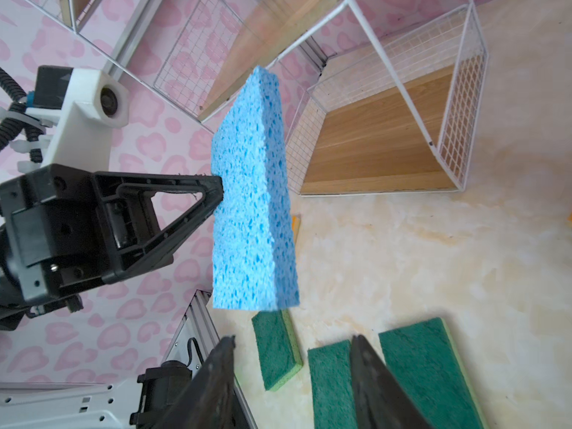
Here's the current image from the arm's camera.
- If fog creeps into the image from the bottom edge, which of the dark green sponge at pixel [328, 360] or the blue sponge at pixel [254, 247] is swallowed first?
- The dark green sponge
- If both were identical tools, which would look larger to this wrist camera, the blue sponge at pixel [254, 247] or the dark green sponge at pixel [328, 360]?
- The blue sponge
